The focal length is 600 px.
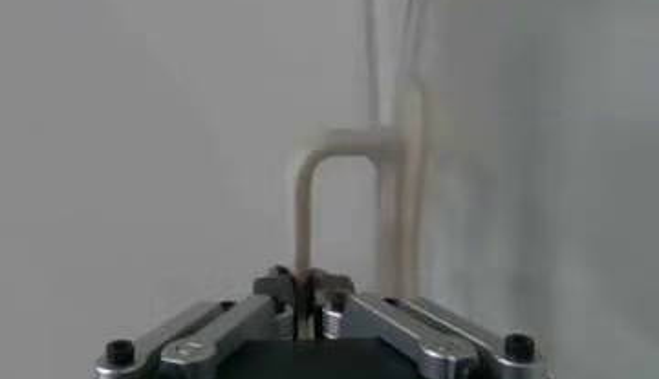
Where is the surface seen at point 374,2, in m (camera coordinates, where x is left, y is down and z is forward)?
(-0.039, -0.167, 0.534)

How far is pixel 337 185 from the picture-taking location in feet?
1.900

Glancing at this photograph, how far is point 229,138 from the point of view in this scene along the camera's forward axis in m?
0.557

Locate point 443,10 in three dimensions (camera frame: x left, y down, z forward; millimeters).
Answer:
(-65, -103, 347)

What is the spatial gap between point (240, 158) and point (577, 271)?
0.380 meters

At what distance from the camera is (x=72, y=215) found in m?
0.556

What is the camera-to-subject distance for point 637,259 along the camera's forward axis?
0.193m

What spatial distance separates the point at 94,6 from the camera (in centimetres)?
51.1

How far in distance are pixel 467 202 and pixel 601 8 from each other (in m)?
0.162

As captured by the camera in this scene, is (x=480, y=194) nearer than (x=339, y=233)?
Yes

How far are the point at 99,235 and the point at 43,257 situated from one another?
2.37 inches

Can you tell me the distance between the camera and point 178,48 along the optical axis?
1.739 feet

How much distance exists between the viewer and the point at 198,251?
1.904ft

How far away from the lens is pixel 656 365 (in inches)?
7.51

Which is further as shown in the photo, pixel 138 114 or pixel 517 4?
pixel 138 114

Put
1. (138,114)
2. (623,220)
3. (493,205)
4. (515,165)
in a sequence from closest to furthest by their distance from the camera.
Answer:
(623,220), (515,165), (493,205), (138,114)

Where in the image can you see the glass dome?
(594,167)

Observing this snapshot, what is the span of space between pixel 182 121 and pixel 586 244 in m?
0.405
